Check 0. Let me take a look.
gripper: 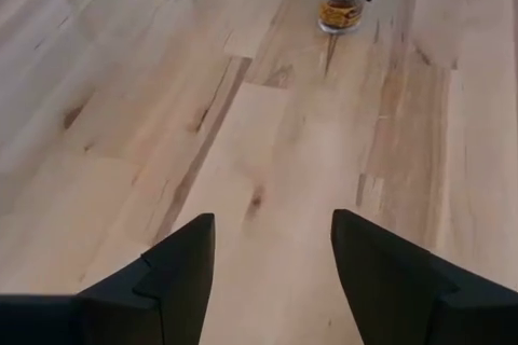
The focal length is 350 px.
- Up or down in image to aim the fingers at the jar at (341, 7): up
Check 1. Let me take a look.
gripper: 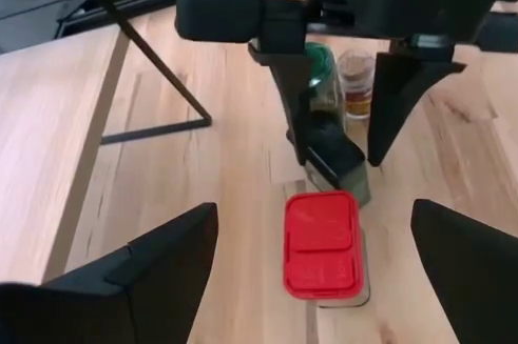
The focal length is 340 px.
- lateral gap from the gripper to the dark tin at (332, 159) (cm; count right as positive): +1.9
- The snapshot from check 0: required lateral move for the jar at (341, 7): right
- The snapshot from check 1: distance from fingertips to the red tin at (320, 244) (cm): 10.5
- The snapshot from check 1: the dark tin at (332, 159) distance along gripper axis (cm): 12.2
